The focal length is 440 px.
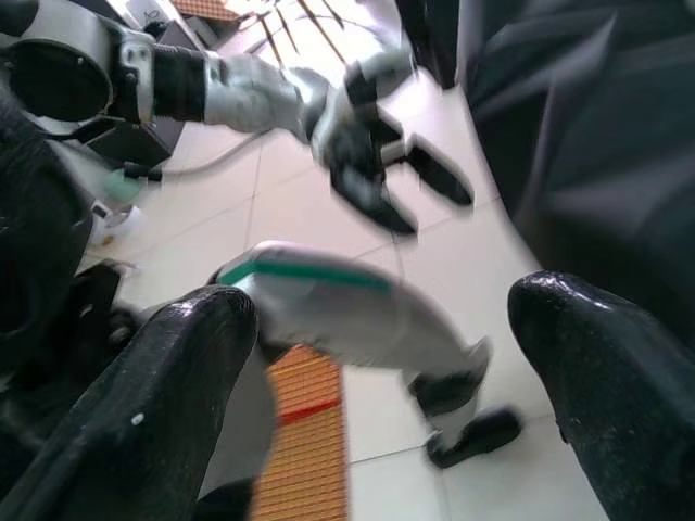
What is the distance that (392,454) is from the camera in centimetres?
84.6

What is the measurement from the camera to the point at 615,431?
6.7 centimetres

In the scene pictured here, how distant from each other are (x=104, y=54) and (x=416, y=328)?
1.083ft

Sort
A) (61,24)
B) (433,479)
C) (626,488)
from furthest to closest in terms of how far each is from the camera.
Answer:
(433,479), (61,24), (626,488)

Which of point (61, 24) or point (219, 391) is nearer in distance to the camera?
point (219, 391)

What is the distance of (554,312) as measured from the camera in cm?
8.5

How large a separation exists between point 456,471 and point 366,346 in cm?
55.4

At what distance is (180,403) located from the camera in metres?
0.07

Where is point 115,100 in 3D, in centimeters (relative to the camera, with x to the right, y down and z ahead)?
(-17.6, -11.8, 33.0)

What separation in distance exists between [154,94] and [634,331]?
0.36 meters

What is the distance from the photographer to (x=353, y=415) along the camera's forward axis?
2.922 feet

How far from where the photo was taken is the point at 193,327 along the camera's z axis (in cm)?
7.3

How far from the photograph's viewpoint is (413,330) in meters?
0.40

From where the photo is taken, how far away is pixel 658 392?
2.39 inches

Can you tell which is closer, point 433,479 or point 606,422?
point 606,422

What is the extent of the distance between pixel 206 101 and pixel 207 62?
34mm

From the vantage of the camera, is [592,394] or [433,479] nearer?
[592,394]

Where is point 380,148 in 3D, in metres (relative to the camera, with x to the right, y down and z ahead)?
(0.027, -0.090, 0.367)

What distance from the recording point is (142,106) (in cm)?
33.6

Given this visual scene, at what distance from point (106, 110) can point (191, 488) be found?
34.0 centimetres

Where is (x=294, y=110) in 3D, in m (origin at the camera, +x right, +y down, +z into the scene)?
(-0.046, -0.126, 0.378)

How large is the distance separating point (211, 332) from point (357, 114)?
0.981 ft

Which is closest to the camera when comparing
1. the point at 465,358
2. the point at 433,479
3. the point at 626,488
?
the point at 626,488
